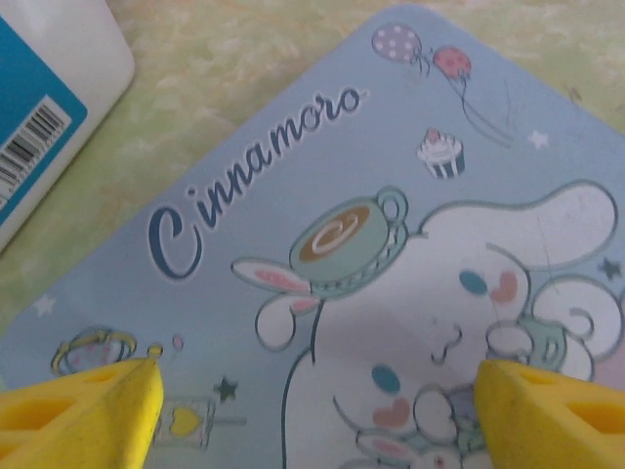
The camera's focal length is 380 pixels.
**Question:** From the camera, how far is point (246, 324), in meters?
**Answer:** Around 0.105 m.

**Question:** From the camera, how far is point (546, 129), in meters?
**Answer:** Around 0.114 m.

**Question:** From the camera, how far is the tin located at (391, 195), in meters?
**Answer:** Around 0.113 m.

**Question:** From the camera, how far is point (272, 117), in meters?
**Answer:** Around 0.128 m.

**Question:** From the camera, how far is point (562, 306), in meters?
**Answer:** Around 0.098 m.

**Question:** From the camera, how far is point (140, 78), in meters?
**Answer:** Around 0.225 m.

